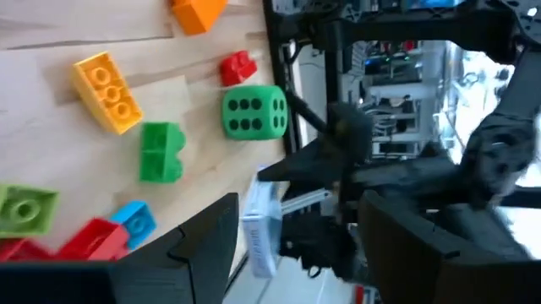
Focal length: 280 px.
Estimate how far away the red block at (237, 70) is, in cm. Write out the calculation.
True span ~ 4.1 cm
Opposite edges: (230, 55), (243, 81)
Span in pixels = sqrt((243 - 230)**2 + (81 - 55)**2) = 29 px
Depth = focal length * true span / span in pixels = 280 * 4.1 / 29 = 39.6 cm
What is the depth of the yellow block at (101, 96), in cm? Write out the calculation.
True span ~ 3.6 cm
Opposite edges: (87, 105), (125, 82)
Span in pixels = sqrt((125 - 87)**2 + (105 - 82)**2) = 44 px
Depth = focal length * true span / span in pixels = 280 * 3.6 / 44 = 22.9 cm
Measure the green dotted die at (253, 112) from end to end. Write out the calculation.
True span ~ 10.1 cm
Opposite edges: (222, 112), (287, 112)
Span in pixels = 287 - 222 = 65 px
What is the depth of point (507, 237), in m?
0.228
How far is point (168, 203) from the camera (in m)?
0.320
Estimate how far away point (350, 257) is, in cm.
29.2
